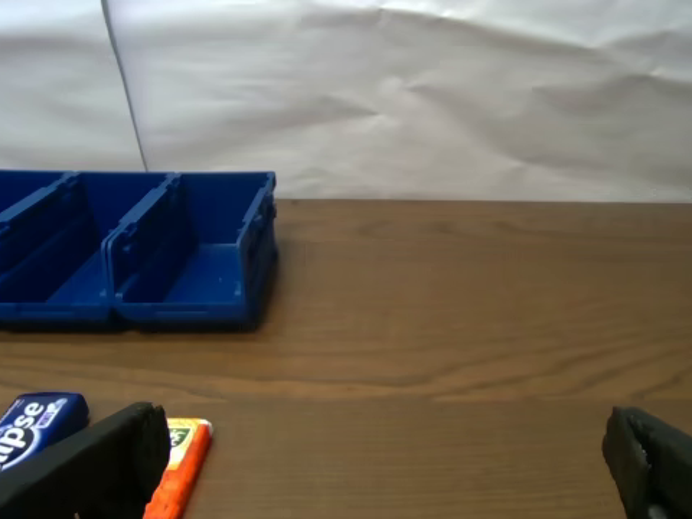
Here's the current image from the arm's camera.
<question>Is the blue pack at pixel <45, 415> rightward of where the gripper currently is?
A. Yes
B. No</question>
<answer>B</answer>
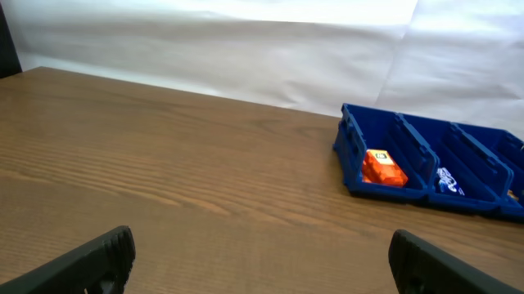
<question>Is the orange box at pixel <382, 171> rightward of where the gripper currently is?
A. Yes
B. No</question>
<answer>A</answer>
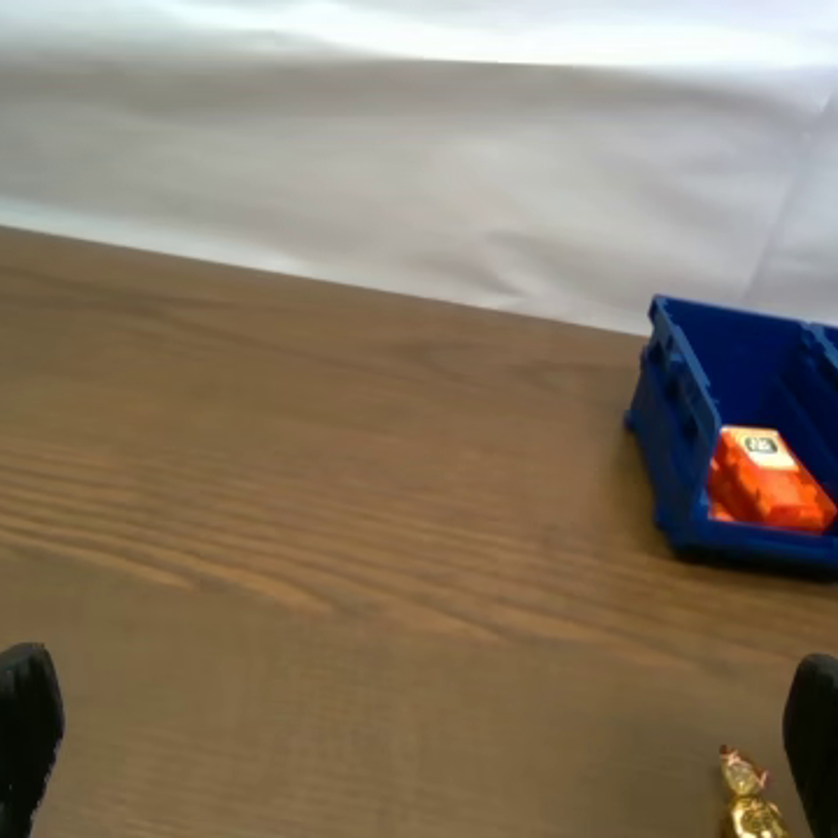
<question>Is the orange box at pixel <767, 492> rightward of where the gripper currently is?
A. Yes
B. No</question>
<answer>A</answer>
